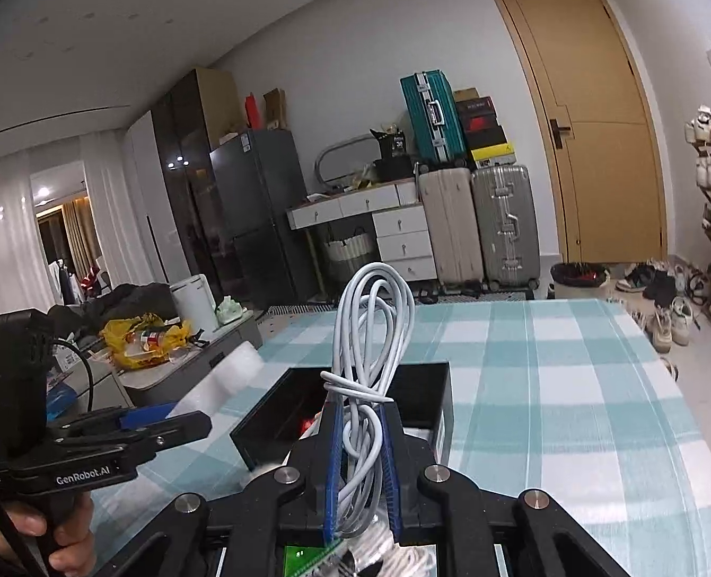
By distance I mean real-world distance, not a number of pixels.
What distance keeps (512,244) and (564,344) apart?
4.952 feet

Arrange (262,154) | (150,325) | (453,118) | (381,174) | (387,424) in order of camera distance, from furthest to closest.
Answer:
(262,154), (381,174), (453,118), (150,325), (387,424)

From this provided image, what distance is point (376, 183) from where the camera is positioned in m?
2.071

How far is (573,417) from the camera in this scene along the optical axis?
10.15 inches

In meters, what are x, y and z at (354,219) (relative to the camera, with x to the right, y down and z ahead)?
(-0.004, -0.524, 2.416)

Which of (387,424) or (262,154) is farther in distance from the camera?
(262,154)

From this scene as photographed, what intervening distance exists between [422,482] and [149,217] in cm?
388.2

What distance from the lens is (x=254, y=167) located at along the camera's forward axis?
2277mm

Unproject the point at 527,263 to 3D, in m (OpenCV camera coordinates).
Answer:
(1.010, -0.177, 1.732)

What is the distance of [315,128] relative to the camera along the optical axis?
248.1 centimetres

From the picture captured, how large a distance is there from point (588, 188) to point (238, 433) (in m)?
2.480

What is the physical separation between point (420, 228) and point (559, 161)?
45.62 inches

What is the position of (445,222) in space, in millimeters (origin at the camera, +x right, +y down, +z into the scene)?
(534, -405, 1890)

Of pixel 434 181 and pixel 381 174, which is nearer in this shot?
pixel 434 181

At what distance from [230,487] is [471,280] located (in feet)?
6.226

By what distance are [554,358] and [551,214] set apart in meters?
2.080

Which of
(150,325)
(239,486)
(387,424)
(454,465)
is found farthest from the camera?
(150,325)

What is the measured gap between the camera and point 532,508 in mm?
55

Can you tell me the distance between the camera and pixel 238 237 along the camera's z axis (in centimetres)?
260.0

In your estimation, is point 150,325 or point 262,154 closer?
point 150,325

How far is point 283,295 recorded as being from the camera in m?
2.604

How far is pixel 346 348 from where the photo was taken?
126 millimetres

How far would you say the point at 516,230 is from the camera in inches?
66.45
